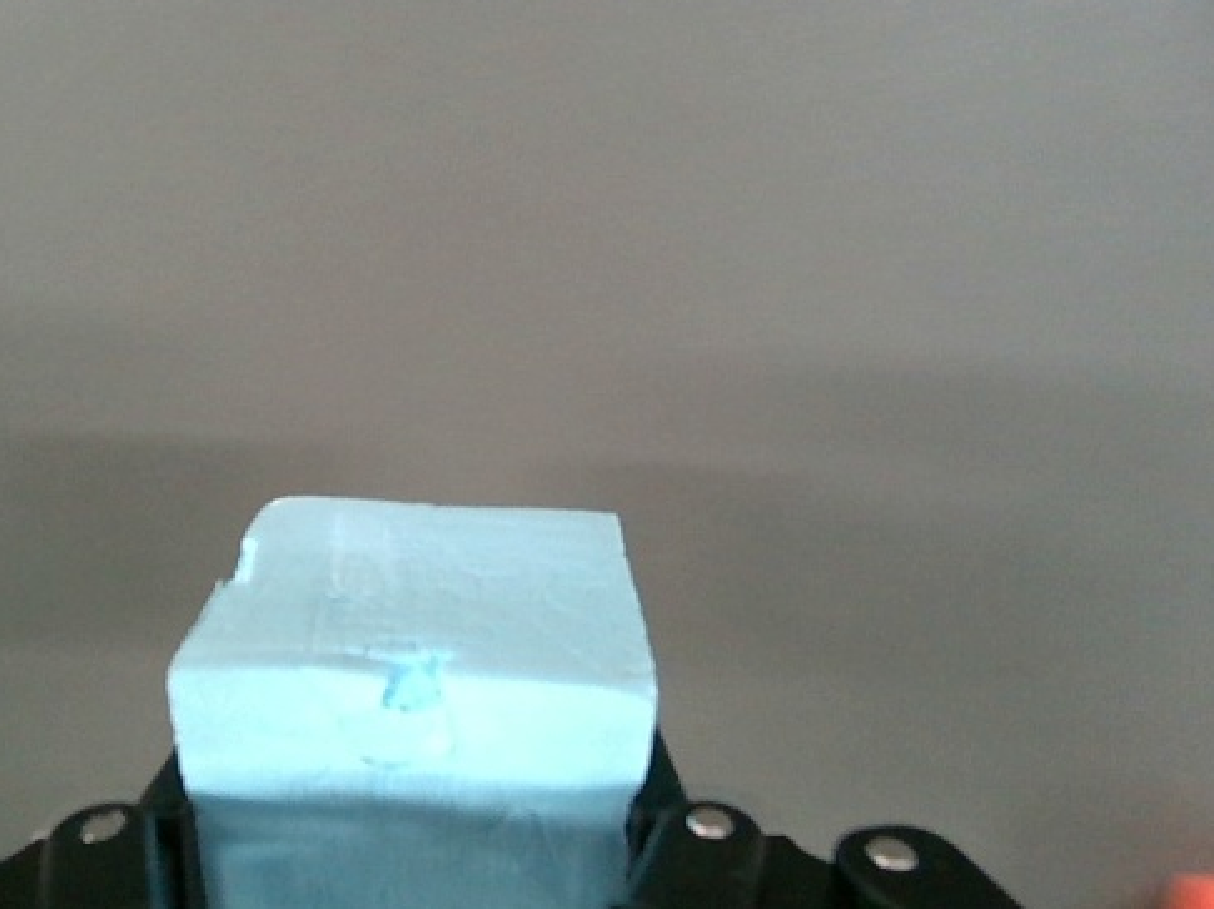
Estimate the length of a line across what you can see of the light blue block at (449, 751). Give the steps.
Physical size: about 6.0 cm
Endpoints: (178, 751), (649, 751)
Size in the image = 649 - 178 = 471 px
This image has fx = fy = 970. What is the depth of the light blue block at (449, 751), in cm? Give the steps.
Distance from the camera = focal length * physical size / size in the image = 970 * 6.0 / 471 = 12.4 cm
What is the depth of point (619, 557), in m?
0.15
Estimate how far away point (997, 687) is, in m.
0.38
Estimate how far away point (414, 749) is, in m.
0.12
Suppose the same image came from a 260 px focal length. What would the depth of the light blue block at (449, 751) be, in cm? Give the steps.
Distance from the camera = focal length * physical size / size in the image = 260 * 6.0 / 471 = 3.3 cm
